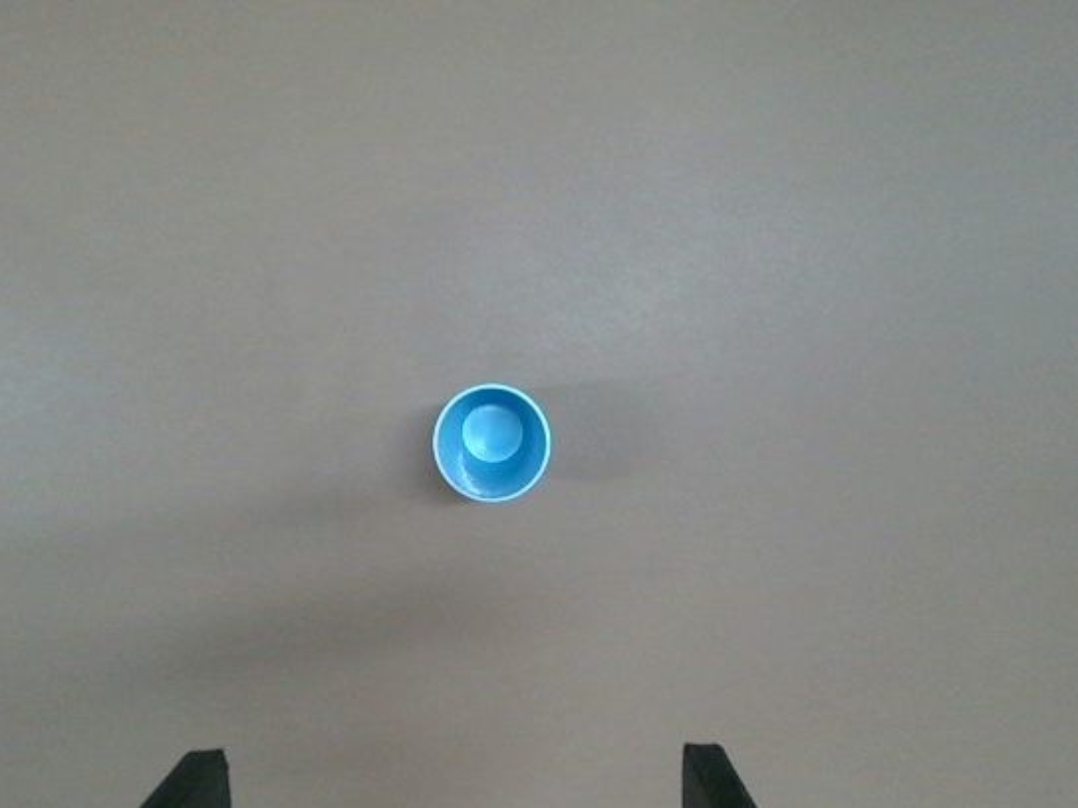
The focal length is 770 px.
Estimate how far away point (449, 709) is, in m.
0.65
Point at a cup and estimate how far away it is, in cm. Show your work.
Position in the image: (493, 445)
Endpoints: (492, 384), (492, 501)
Span in the image = 501 - 384 = 117 px
True span: about 8.6 cm
Distance from the camera = focal length * true span / span in the image = 770 * 8.6 / 117 = 56.6 cm
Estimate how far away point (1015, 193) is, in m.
0.58
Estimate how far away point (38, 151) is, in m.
0.59
